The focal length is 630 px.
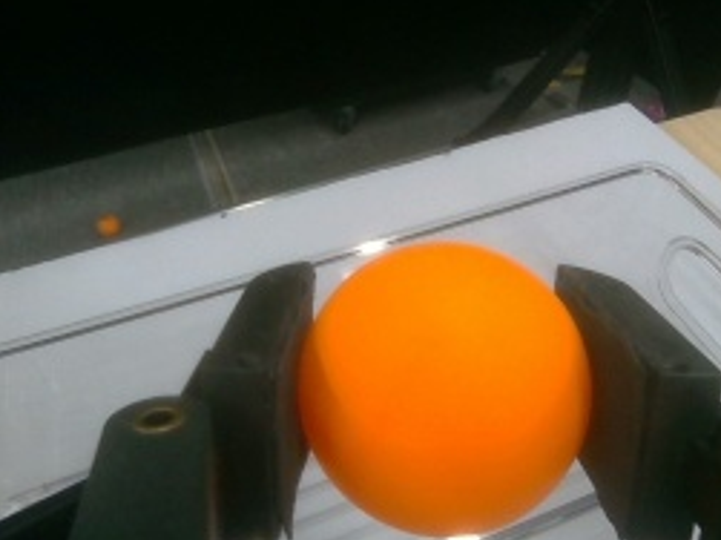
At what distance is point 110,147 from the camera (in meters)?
1.21

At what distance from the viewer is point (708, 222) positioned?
0.684 ft

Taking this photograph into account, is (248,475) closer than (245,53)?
Yes

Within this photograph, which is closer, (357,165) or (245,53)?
(245,53)

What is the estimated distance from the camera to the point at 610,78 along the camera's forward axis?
1.36m

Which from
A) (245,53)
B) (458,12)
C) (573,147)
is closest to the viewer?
(573,147)

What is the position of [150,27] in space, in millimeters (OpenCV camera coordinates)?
(-351, -407, 1052)

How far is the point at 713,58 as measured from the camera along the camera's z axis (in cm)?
119.2

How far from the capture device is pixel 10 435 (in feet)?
0.65

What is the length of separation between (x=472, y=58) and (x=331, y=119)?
346 mm

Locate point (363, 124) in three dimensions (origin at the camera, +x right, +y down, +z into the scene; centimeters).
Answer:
(0.8, -33.7, 145.2)

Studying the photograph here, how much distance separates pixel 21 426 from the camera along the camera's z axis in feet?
0.67

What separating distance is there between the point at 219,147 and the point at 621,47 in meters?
0.89

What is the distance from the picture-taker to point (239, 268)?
29.2 cm

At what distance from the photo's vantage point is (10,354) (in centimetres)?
17.5

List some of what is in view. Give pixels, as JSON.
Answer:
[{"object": "clear plastic tray", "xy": [687, 234]}, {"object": "orange ball", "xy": [443, 386]}]

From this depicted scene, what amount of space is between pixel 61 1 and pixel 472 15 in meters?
0.76

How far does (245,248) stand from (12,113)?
0.98 meters
